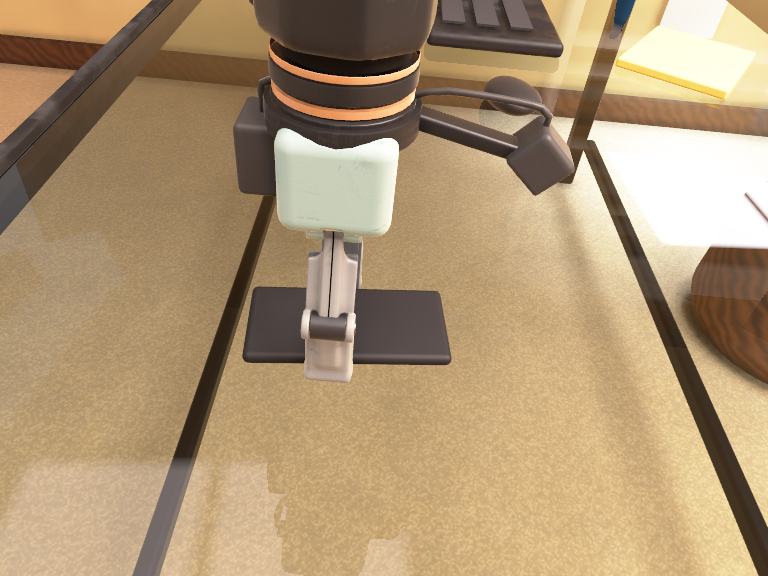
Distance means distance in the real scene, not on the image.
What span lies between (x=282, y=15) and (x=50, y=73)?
8.194 feet

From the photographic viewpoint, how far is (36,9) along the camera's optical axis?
2178 mm

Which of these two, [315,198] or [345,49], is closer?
[345,49]

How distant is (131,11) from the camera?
7.113 feet

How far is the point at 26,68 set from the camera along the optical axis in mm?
2272

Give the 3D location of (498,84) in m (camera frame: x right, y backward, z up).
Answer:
(0.122, -0.633, 0.217)

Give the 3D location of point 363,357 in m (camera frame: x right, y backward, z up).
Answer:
(-0.012, -0.337, -0.040)

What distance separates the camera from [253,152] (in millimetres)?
263

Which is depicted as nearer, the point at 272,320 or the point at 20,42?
the point at 272,320

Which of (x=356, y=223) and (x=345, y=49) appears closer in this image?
(x=345, y=49)

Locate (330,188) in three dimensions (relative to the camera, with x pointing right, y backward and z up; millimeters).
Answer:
(-23, -251, 42)

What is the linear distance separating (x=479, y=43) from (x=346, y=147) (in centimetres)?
60.2

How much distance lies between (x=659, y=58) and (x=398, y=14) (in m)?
0.698

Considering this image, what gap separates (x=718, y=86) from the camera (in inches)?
28.39

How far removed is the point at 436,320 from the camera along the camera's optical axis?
1.188 feet

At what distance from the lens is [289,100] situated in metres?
0.238

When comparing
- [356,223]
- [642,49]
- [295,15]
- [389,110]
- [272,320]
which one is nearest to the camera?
[295,15]

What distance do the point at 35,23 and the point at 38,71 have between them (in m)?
0.169

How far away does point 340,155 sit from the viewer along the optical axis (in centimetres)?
24.0

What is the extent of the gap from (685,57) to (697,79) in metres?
0.074

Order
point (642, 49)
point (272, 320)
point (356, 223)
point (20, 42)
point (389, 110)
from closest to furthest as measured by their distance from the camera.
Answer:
point (389, 110), point (356, 223), point (272, 320), point (642, 49), point (20, 42)

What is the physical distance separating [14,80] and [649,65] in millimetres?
2282

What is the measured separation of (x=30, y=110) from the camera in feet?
6.691
